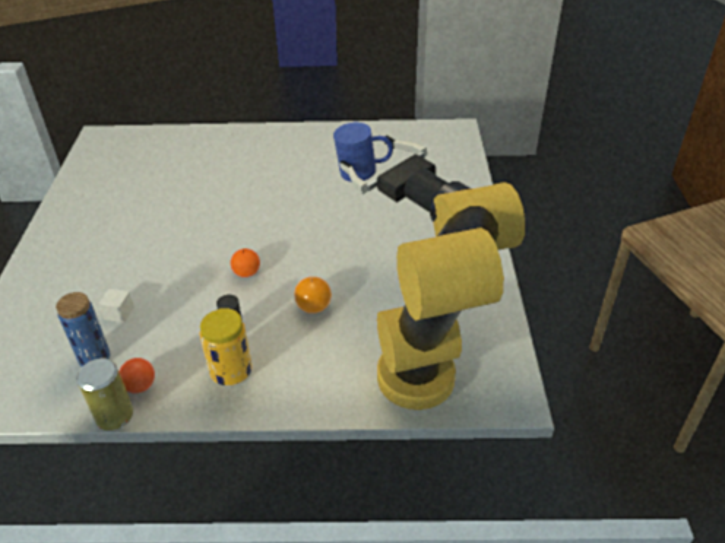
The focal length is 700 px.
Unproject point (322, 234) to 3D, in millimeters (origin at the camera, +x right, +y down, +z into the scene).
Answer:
(-92, -85, 1592)

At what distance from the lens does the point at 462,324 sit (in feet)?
4.535

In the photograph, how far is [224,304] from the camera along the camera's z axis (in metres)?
1.313

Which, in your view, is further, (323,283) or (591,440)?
(591,440)

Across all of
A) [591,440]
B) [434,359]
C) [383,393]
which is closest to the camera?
[434,359]

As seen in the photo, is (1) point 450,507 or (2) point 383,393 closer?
(2) point 383,393

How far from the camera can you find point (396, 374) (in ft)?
4.079

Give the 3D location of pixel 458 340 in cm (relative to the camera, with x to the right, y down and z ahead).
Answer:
(15.9, 11.5, 116.3)

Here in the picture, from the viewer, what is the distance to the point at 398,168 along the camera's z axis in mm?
1245

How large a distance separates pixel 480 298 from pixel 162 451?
4.220ft

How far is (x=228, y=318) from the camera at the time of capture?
1224mm

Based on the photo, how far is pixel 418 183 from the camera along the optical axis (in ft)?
3.921

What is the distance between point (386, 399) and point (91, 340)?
54.4cm

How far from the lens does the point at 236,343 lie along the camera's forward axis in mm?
1211

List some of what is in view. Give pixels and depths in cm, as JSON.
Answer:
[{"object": "block", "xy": [116, 305], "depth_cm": 137.2}, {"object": "mug", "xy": [358, 149], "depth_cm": 128.2}, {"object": "jar", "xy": [82, 327], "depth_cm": 123.4}, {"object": "ball", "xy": [138, 374], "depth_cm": 123.1}]

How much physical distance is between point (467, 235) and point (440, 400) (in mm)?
395

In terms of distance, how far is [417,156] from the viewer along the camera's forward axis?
1263mm

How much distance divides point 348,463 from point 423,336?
2.963 feet
